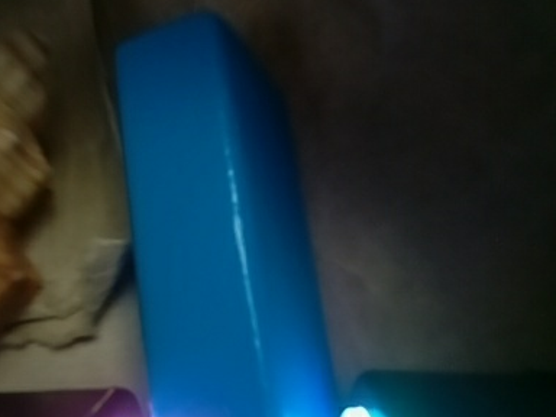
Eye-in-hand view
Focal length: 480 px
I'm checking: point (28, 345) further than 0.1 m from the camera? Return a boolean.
False
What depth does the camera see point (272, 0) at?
The depth of point (272, 0) is 0.076 m.
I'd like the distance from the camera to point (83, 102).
In camera coordinates, point (83, 102) has a depth of 0.081 m.
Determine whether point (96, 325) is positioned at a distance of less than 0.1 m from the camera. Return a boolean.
True
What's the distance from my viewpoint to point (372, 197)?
Looking through the camera, point (372, 197) is about 0.073 m away.
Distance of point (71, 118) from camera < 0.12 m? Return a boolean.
True
